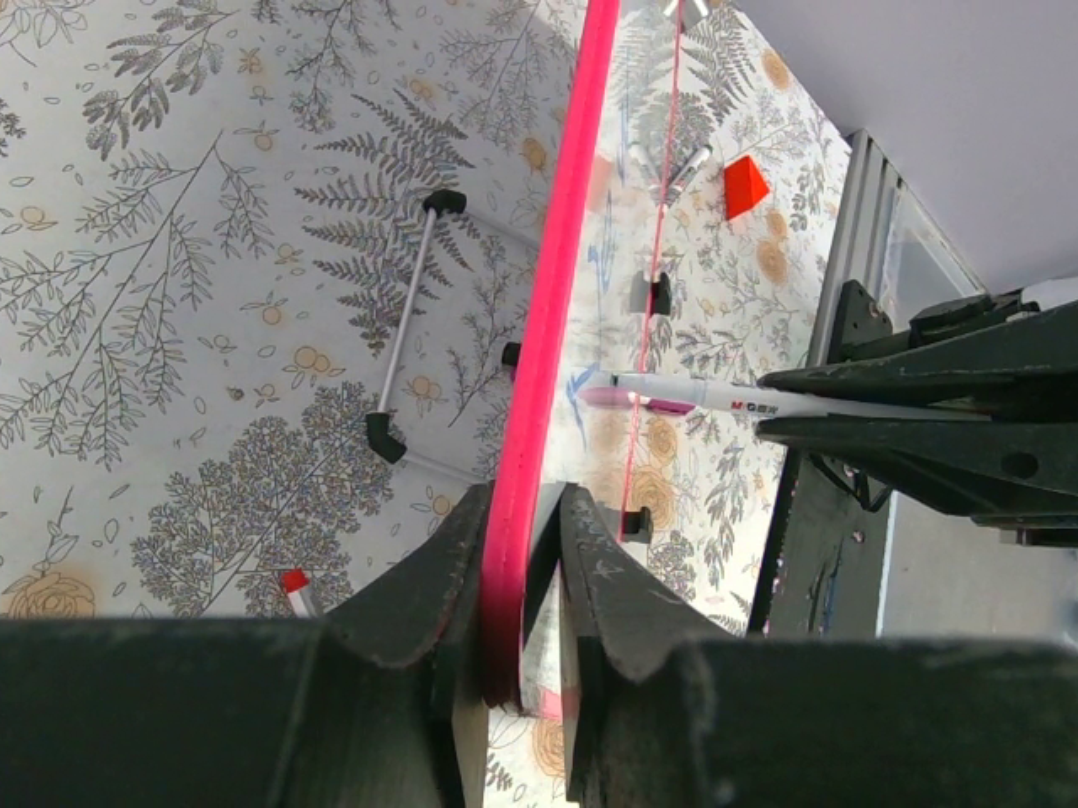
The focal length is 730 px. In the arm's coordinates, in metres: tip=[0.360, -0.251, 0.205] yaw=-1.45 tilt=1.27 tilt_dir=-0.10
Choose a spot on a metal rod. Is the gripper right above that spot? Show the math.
Metal rod: pixel (423, 244)
Spot straight below the gripper: (260, 581)
Gap right in the image ≈ 0.062 m
Gap up in the image ≈ 0.179 m
Image right, in the arm's axes = (cos(yaw), sin(yaw)) = (cos(-1.45), sin(-1.45)) = (0.121, -0.993)
Image up, in the arm's axes = (-sin(yaw), cos(yaw)) = (0.993, 0.121)
Move = gap right × image right + gap up × image up = 0.062 × (0.121, -0.993) + 0.179 × (0.993, 0.121) = (0.185, -0.040) m
Goal = tip + move = (0.360, -0.251) + (0.185, -0.040) = (0.545, -0.291) m
Distance to move = √(0.185² + (-0.040)²) = 0.189 m
Lined up (within 0.02 m)? 0.189 ≥ 0.02, so no
